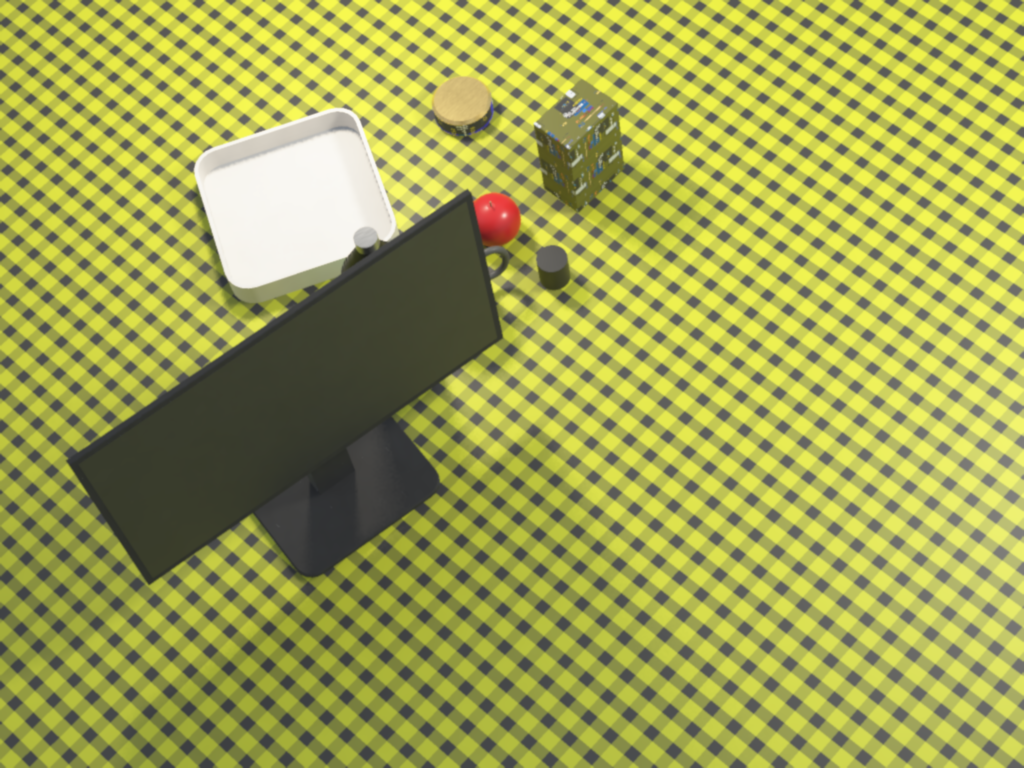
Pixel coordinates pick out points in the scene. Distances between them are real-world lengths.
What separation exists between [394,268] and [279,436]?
265 millimetres

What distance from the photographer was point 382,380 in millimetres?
2535

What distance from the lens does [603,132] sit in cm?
275.3

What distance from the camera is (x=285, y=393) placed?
7.927ft

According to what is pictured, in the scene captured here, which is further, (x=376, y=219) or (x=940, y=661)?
(x=376, y=219)

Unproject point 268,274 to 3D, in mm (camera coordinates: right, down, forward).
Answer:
(-334, -150, 2844)

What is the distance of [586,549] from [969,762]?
0.531 m

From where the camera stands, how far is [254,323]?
2812 mm

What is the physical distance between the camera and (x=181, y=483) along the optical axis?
241.5 cm

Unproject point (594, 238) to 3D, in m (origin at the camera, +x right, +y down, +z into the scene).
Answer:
(0.112, -0.198, 2.819)

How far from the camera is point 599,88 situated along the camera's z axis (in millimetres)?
2938

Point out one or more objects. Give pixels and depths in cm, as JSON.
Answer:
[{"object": "can", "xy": [462, 106], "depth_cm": 290.5}, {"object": "monitor", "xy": [304, 412], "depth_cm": 247.4}]

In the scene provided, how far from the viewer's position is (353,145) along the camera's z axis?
2932mm

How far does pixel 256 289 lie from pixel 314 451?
1.106 feet

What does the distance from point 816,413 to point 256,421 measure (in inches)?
28.69

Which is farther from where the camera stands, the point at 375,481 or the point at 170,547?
the point at 375,481

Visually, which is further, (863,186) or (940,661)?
(863,186)

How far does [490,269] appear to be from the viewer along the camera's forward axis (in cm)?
281.3
